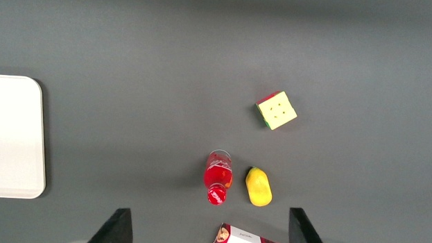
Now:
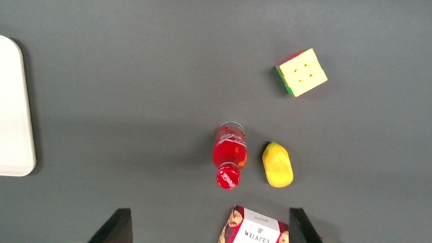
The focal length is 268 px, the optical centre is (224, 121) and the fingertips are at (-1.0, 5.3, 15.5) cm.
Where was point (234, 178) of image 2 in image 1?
[221, 196]
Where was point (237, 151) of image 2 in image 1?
[224, 174]
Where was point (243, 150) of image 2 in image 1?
[228, 173]
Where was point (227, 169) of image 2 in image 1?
[216, 188]
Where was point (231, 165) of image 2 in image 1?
[219, 185]
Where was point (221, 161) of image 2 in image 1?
[211, 182]
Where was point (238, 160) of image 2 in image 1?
[225, 182]
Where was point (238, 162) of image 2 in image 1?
[225, 183]
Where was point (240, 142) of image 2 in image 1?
[226, 167]
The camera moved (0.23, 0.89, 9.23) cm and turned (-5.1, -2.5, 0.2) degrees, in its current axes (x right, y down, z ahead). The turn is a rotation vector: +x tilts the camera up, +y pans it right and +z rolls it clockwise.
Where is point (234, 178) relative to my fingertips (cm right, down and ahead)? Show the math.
In image 1: (221, 196)
Lens distortion: small
Without the rotation = (221, 196) rotated by (5.1, 2.5, -0.2) degrees = (233, 171)
Parallax in y = 171 - 178 = -7 px, too small to triangulate
Depth by eye ~ 31.5 cm
Right of the camera = (x - centre x) * depth / focal length = (234 - 224) * 31.5 / 268 = 1.2 cm
Down from the camera = (y - centre y) * depth / focal length = (178 - 121) * 31.5 / 268 = 6.7 cm
Offset = (right, down, depth) - fingertips = (1.2, 6.7, 31.5) - (-1.0, 5.3, 15.5) = (2.2, 1.4, 16.0) cm
If I closed now, would that point be between the fingertips? no
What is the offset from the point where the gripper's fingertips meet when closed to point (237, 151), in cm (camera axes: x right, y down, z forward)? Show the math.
In image 1: (224, 174)
Lens distortion: small
Without the rotation = (224, 174) rotated by (5.1, 2.5, -0.2) degrees = (236, 150)
Parallax in x = 236 - 237 = -1 px, too small to triangulate
Depth by eye ~ 36.8 cm
Right of the camera = (x - centre x) * depth / focal length = (237 - 224) * 36.8 / 268 = 1.8 cm
Down from the camera = (y - centre y) * depth / focal length = (151 - 121) * 36.8 / 268 = 4.1 cm
Offset = (right, down, depth) - fingertips = (1.8, 4.1, 36.8) - (-1.0, 5.3, 15.5) = (2.8, -1.2, 21.3) cm
If I closed now, would that point be between the fingertips? no
